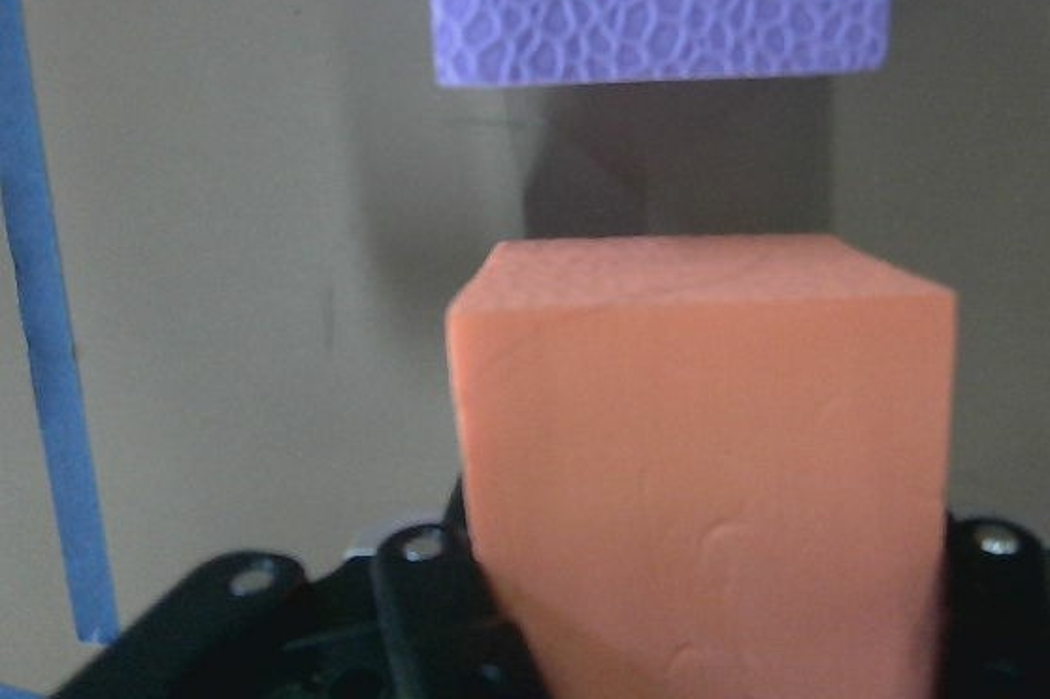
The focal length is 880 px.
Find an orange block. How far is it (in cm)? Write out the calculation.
Location: (702, 421)
Opposite edges: (464, 467), (945, 467)
Size in pixels = 945 - 464 = 481 px
Physical size ≈ 5.7 cm
Distance from the camera = focal length · physical size / size in pixels = 880 · 5.7 / 481 = 10.4 cm
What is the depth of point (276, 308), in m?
0.183
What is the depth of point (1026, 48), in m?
0.175
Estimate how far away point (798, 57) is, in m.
0.113
